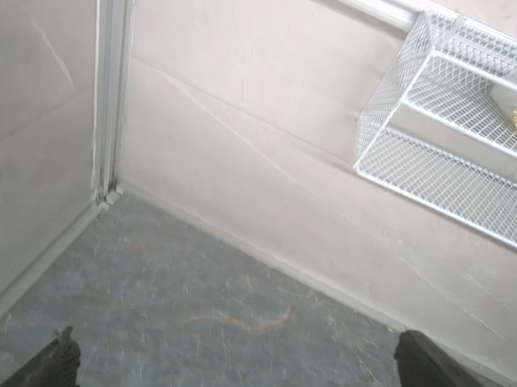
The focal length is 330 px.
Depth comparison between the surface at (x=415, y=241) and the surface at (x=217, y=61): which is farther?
the surface at (x=415, y=241)

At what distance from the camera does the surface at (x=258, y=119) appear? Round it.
47 centimeters

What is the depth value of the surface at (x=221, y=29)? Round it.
41 centimeters

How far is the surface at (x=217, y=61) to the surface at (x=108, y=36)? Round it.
15 centimeters

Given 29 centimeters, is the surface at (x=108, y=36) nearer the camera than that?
no

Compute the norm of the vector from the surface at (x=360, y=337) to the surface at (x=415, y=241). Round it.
17 centimeters

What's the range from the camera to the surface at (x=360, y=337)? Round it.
56 centimeters

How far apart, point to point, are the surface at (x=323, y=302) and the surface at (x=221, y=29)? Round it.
43 centimeters

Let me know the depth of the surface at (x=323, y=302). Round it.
58 centimeters

